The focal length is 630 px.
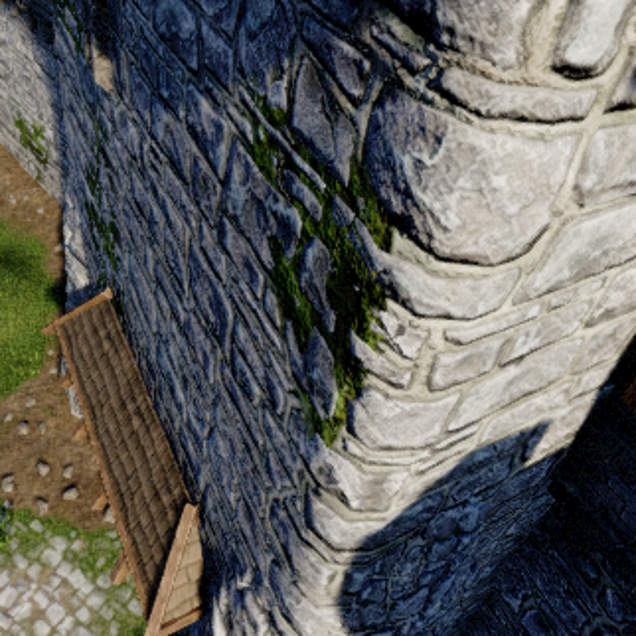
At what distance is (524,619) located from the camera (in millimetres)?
9020

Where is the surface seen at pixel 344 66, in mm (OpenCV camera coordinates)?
(137, -1325, 3134)

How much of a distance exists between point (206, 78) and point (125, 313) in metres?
6.37

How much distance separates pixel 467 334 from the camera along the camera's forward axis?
3.63 metres

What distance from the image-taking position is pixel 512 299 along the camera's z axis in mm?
3615

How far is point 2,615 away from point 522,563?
9954 millimetres

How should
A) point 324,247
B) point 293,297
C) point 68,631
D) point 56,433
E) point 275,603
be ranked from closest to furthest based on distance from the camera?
point 324,247 → point 293,297 → point 275,603 → point 68,631 → point 56,433

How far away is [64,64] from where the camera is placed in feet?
33.0

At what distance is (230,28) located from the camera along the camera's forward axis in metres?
4.17

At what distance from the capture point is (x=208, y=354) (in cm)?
676

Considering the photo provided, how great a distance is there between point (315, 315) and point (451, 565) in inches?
134

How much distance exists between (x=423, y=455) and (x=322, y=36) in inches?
113

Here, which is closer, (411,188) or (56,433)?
(411,188)

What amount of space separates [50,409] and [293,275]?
13541 mm

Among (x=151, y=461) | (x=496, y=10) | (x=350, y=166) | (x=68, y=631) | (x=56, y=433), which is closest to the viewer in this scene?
(x=496, y=10)

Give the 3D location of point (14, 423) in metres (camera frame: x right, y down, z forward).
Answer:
(-7.33, 2.41, 15.64)

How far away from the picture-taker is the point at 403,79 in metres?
2.77

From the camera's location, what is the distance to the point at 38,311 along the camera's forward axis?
17.8 meters

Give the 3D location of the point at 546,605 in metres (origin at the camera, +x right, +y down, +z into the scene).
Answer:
(2.75, 3.38, 8.53)

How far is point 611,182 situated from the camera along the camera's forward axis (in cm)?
327

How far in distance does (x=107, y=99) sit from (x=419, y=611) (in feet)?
22.6

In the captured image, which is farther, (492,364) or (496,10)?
(492,364)

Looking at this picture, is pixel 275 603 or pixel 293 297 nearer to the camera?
pixel 293 297
